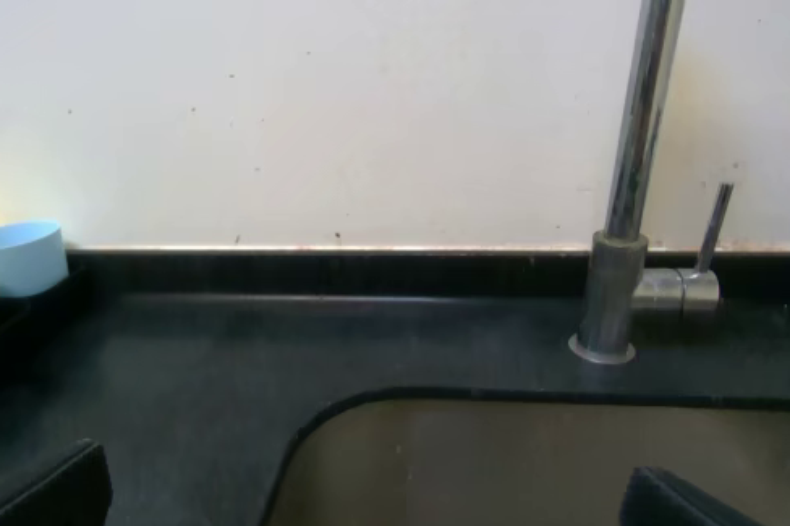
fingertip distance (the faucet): 343 mm
